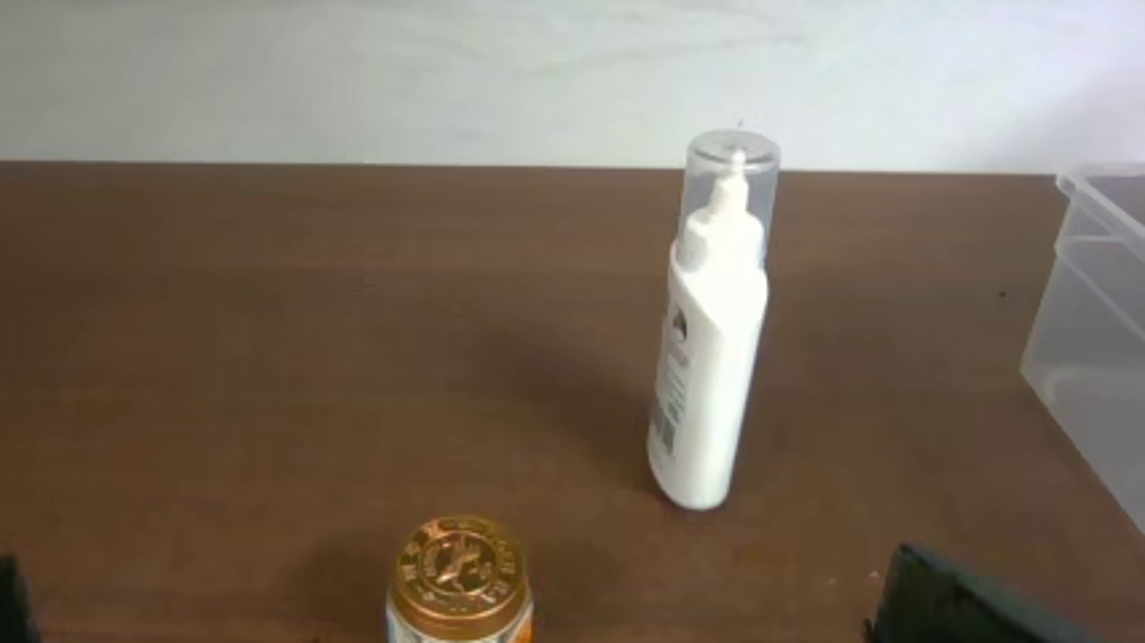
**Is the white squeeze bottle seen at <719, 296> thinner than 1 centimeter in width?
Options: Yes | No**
No

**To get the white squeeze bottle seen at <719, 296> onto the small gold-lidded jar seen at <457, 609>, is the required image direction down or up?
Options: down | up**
down

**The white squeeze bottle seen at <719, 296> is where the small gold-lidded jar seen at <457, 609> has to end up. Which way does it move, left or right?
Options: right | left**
right

